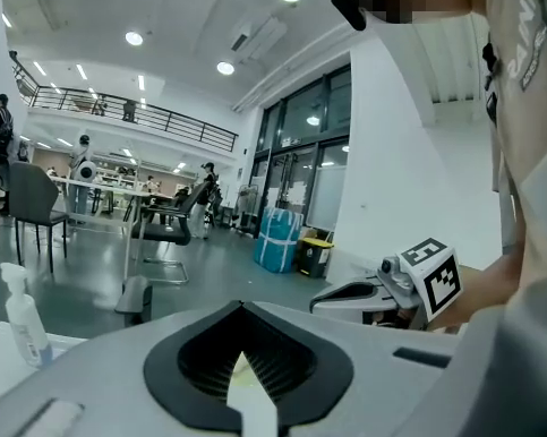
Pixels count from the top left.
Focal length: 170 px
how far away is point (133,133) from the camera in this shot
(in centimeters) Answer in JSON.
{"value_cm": 379.1}

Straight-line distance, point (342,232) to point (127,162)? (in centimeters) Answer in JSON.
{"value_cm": 749.8}

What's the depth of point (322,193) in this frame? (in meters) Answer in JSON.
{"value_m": 3.552}

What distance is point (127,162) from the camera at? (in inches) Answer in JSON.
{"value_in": 197.0}

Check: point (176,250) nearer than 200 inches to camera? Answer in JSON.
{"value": true}

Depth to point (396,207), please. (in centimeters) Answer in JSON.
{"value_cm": 212.5}

